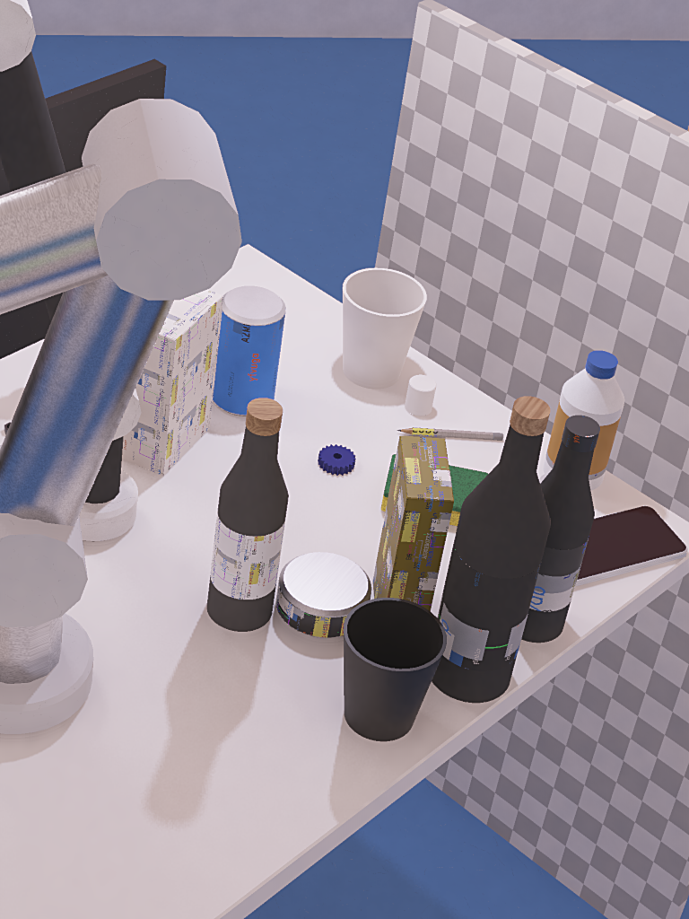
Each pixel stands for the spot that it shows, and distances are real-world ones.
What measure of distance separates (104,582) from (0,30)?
535 mm

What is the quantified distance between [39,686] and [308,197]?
2606 mm

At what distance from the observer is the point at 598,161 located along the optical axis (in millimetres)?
2154

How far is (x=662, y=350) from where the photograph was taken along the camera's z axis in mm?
2201

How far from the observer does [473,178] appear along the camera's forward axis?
2.29 metres

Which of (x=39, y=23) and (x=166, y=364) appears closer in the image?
(x=166, y=364)

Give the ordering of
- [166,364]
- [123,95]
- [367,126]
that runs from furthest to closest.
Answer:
[367,126] → [123,95] → [166,364]

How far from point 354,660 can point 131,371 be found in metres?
0.33

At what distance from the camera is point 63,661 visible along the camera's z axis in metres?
1.61

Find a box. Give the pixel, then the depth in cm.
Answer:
[177, 385], 181.2 cm

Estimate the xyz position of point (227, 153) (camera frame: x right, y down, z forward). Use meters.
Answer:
(-0.256, -0.668, 4.177)

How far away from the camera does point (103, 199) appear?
1304mm

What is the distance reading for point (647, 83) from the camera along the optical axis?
4698mm

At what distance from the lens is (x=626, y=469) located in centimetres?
231.5

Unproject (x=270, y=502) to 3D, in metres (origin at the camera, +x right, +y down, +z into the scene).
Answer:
(-0.063, 0.036, 1.631)

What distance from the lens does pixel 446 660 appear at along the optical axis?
166.9 cm

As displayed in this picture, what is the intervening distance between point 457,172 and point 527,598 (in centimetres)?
82.6

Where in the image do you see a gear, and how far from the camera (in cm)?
(336, 459), 190.9 cm

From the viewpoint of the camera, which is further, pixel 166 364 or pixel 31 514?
pixel 166 364
